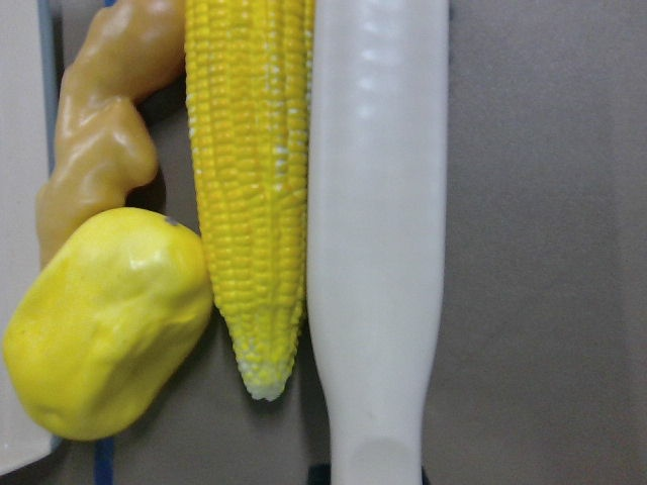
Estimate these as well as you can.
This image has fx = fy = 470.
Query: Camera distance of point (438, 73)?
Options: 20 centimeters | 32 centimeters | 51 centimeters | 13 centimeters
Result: 13 centimeters
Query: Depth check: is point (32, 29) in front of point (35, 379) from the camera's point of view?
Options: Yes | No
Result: No
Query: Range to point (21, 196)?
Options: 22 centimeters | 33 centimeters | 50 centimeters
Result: 22 centimeters
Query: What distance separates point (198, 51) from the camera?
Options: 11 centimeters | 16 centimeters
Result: 16 centimeters
